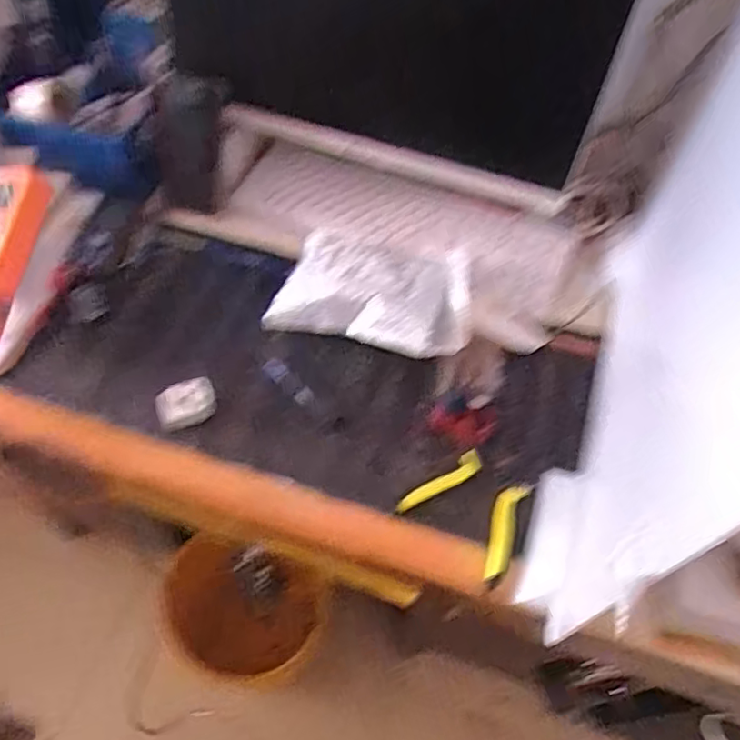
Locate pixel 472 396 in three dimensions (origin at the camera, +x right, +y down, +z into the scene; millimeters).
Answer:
(109, 28, 654)

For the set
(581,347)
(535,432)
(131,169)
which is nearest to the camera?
(535,432)

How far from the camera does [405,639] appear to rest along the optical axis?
1.135 meters

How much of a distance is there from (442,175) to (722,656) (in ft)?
1.991

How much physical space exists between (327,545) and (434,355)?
226 mm

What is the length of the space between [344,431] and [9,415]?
343mm

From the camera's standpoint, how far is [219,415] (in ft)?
2.117

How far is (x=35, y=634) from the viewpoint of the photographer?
126.8 cm

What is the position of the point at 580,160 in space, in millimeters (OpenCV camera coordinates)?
(240, -239, 703)

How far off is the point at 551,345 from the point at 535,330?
26mm

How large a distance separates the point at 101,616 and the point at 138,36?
1.094 m

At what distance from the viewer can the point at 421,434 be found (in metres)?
0.645

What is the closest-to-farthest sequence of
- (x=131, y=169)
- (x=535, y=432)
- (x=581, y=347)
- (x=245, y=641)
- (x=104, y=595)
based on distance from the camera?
(x=535, y=432) → (x=581, y=347) → (x=131, y=169) → (x=245, y=641) → (x=104, y=595)

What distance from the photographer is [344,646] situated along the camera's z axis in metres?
1.203

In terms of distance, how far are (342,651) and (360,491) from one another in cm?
71.7

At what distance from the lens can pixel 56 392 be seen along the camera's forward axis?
26.40 inches

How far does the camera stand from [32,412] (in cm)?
63.1

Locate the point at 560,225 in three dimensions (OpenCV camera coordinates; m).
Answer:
(0.249, -0.190, 0.807)

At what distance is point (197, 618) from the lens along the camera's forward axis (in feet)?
3.711

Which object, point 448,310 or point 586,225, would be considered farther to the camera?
point 586,225

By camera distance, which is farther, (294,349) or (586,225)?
(586,225)

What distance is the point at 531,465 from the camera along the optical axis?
633 millimetres

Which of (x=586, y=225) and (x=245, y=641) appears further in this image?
(x=245, y=641)
